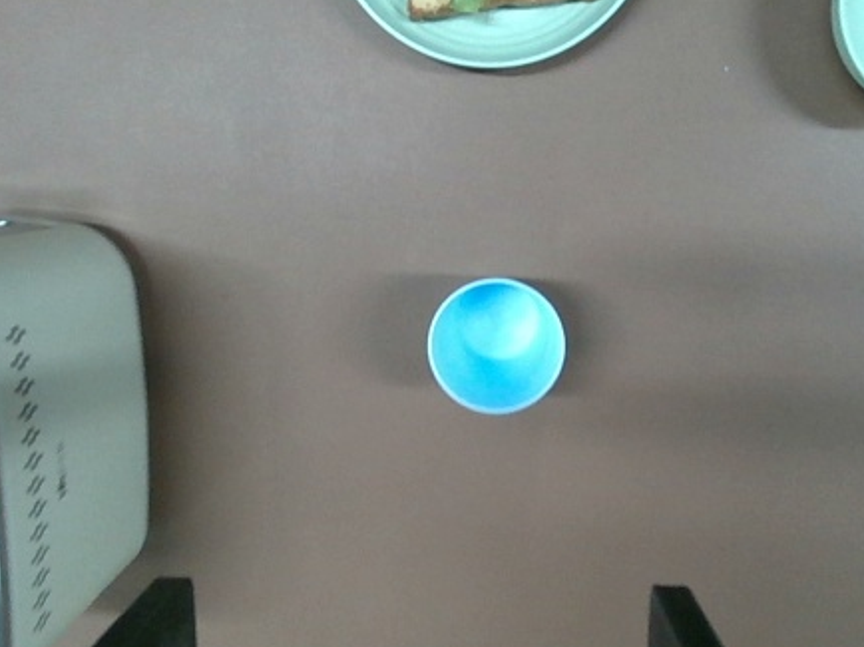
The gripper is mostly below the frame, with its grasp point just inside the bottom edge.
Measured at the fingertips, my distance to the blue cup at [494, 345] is thirty-five centimetres.
